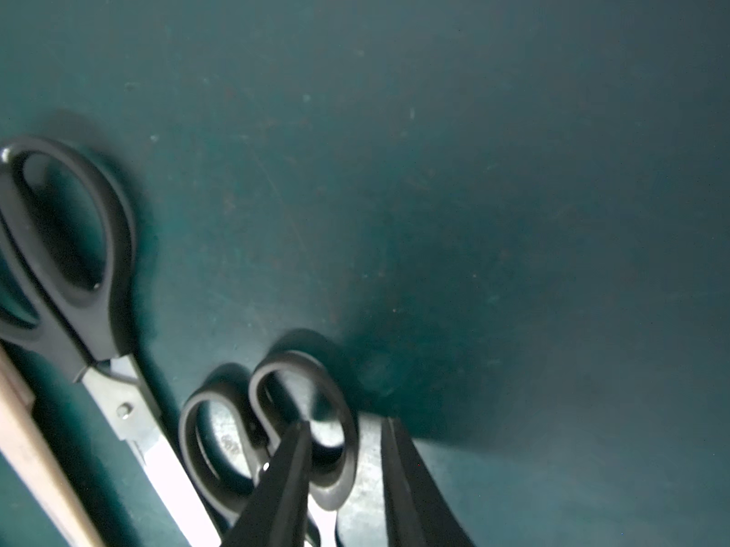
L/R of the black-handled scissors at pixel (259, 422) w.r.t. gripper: Left
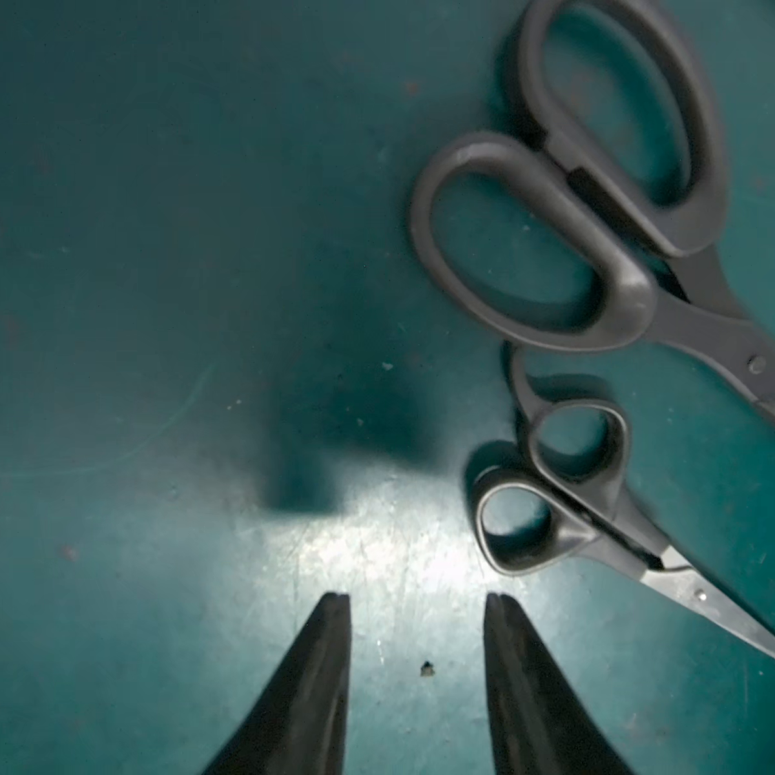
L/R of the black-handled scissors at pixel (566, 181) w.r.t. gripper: Right
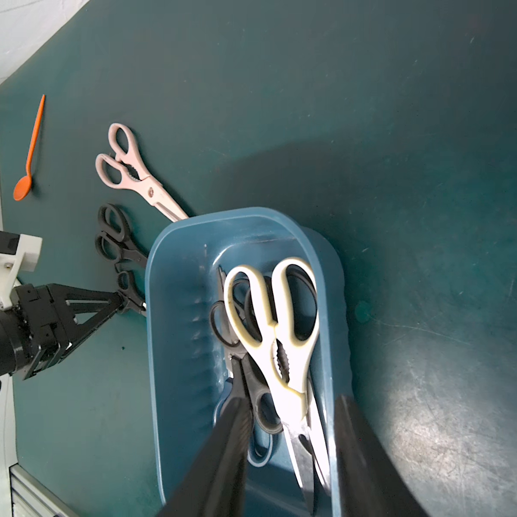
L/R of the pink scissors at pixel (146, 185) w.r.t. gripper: Left
